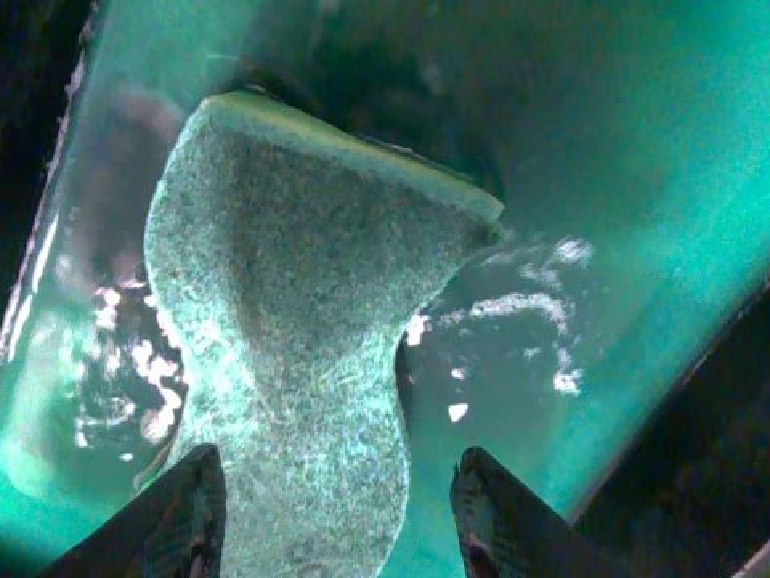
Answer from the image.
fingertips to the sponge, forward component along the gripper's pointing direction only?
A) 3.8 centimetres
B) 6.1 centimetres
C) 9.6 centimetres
A) 3.8 centimetres
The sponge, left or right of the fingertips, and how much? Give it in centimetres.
0.4 centimetres to the left
